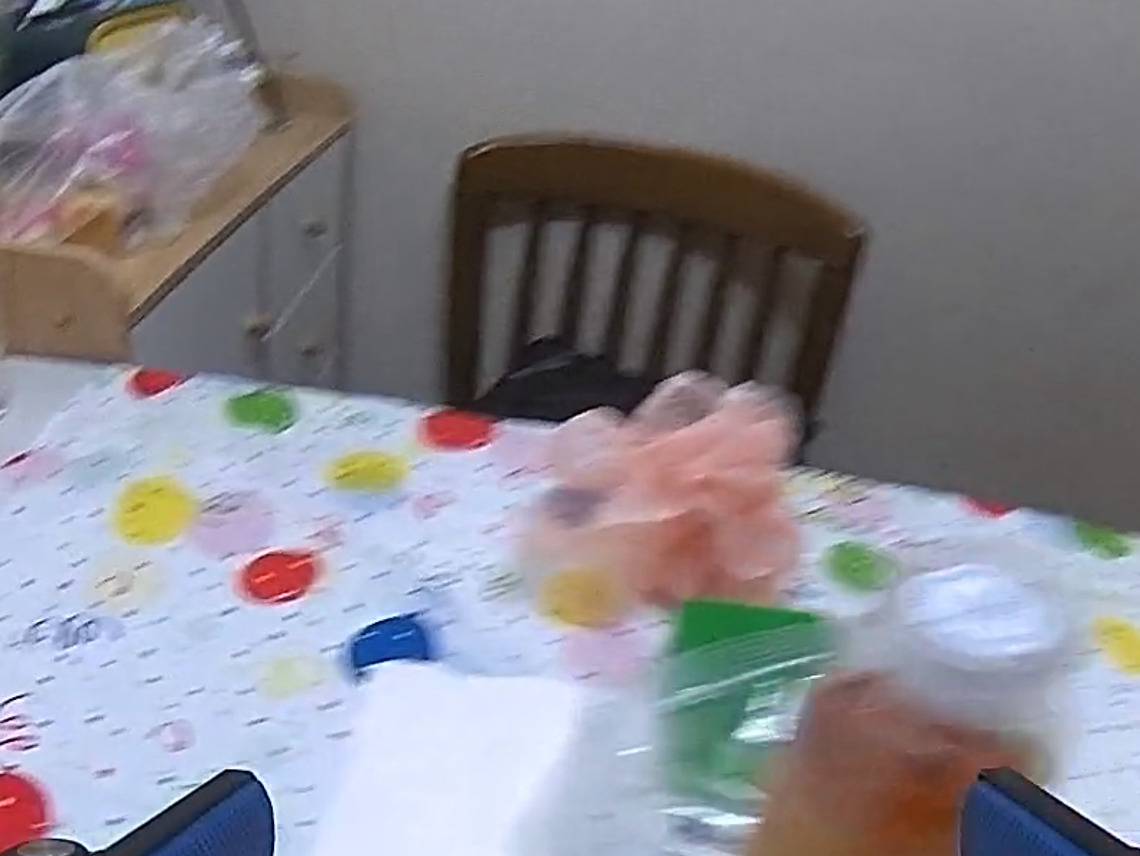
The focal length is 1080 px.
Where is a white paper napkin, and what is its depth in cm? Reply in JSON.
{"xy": [432, 833], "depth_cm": 36.1}
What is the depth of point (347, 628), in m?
0.449
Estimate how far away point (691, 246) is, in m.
1.175
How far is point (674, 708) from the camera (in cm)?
41.2
